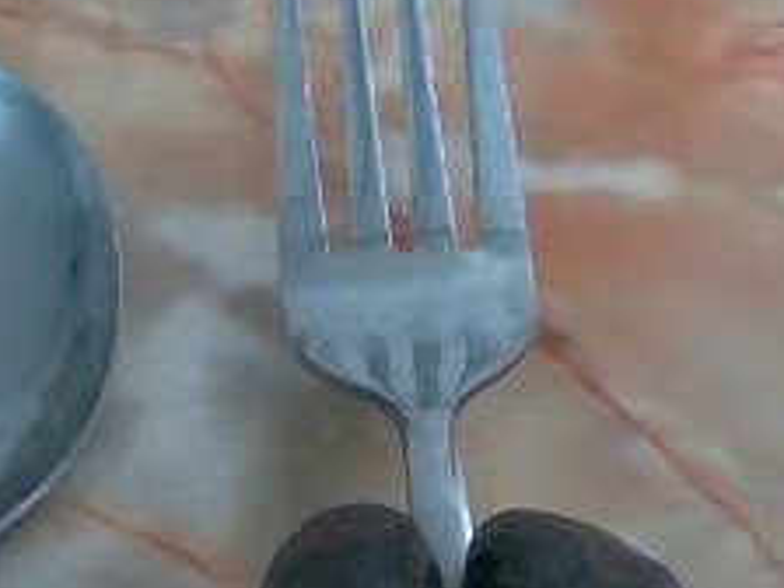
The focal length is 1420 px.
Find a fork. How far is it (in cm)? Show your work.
Location: (414, 327)
Endpoints: (280, 279), (531, 254)
Size in the image = sqrt((531 - 280)^2 + (279 - 254)^2) = 252 px
True size: about 2.6 cm
Distance = focal length * true size / size in the image = 1420 * 2.6 / 252 = 14.7 cm
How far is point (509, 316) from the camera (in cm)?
14.1
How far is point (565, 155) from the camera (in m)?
0.17
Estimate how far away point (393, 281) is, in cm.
14.2
